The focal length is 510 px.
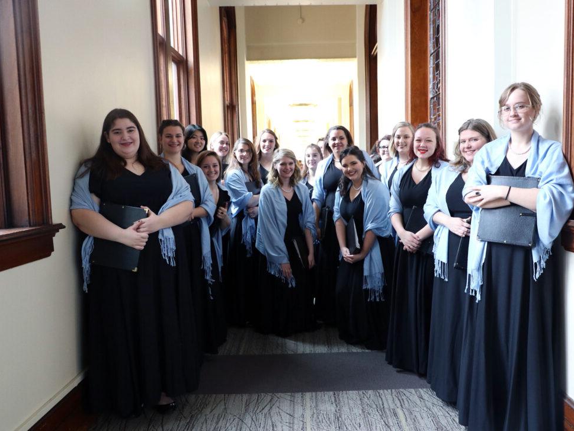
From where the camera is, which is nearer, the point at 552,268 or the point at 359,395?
the point at 552,268

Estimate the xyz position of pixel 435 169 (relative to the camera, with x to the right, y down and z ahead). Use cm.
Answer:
(84, -26, 285)

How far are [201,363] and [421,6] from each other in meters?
3.85

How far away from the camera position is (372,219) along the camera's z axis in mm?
3394

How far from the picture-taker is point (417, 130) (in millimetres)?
2910

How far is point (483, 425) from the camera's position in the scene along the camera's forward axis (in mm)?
2098

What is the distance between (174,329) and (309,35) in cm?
843

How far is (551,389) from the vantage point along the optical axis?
2.02m

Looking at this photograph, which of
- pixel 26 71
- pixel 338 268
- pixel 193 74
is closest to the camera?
pixel 26 71

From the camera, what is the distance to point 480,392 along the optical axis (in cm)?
210

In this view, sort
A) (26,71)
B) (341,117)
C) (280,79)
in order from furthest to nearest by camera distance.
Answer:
(341,117) → (280,79) → (26,71)

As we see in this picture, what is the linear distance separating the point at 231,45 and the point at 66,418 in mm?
7816

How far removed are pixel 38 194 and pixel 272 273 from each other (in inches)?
75.7

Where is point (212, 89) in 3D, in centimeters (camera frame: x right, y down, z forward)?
(-96, -163, 653)

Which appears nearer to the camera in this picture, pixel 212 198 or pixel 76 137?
pixel 76 137

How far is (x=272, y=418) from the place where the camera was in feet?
8.15

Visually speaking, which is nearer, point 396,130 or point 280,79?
point 396,130

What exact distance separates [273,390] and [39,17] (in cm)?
215

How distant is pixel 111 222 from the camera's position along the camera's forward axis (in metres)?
2.37

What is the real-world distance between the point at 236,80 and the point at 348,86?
618 cm

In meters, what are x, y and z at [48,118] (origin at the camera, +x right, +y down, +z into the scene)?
(-1.02, -0.42, 2.18)

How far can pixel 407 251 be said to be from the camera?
2.95m

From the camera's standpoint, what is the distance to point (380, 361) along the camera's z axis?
10.5 feet
